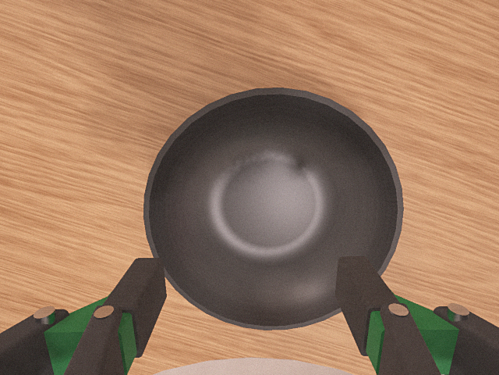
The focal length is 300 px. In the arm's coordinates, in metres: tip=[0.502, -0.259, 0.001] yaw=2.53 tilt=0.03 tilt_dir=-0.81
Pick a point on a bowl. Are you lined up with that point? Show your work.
Bowl: at (270, 206)
Going straight down, the gripper lands at: (254, 203)
Gap right in the picture ~ 0.010 m
Gap up in the picture ~ -0.002 m
Picture right, in the arm's axes = (cos(yaw), sin(yaw)) = (cos(2.53), sin(2.53)) = (-0.819, 0.574)
Picture up, in the arm's axes = (-sin(yaw), cos(yaw)) = (-0.574, -0.819)
Move = gap right * picture right + gap up * picture up = 0.010 * (-0.819, 0.574) + (-0.002) * (-0.574, -0.819) = (-0.007, 0.007) m
Goal = tip + move = (0.502, -0.259) + (-0.007, 0.007) = (0.495, -0.252) m
Distance to move = sqrt((-0.007)**2 + 0.007**2) = 0.010 m
Lined up (within 0.02 m)? 0.010 < 0.02, so yes
